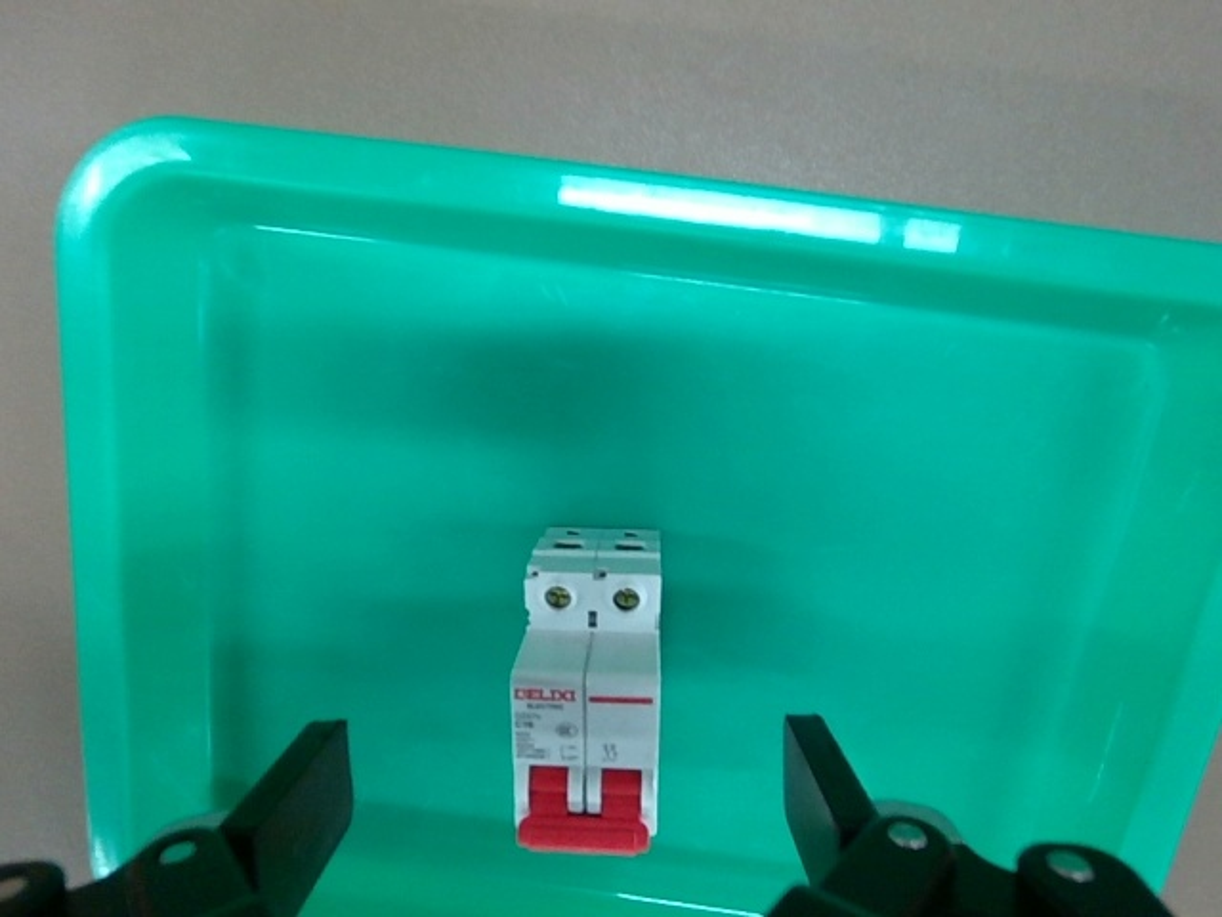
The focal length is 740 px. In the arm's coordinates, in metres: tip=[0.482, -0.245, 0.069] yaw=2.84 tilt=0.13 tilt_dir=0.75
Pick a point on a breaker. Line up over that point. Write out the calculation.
Breaker: pixel (589, 688)
Spot straight below the gripper: (571, 708)
Error right in the image: about 0.004 m
Error up in the image: about 0.005 m
Image right, in the arm's axes = (cos(yaw), sin(yaw)) = (cos(2.84), sin(2.84)) = (-0.955, 0.297)
Image up, in the arm's axes = (-sin(yaw), cos(yaw)) = (-0.297, -0.955)
Move = error right * image right + error up * image up = 0.004 * (-0.955, 0.297) + 0.005 * (-0.297, -0.955) = (-0.005, -0.004) m
Goal = tip + move = (0.482, -0.245) + (-0.005, -0.004) = (0.477, -0.249) m
Distance to move = sqrt((-0.005)^2 + (-0.004)^2) = 0.006 m
Lined up to begin with (within 0.02 m)? 0.006 < 0.02, so yes
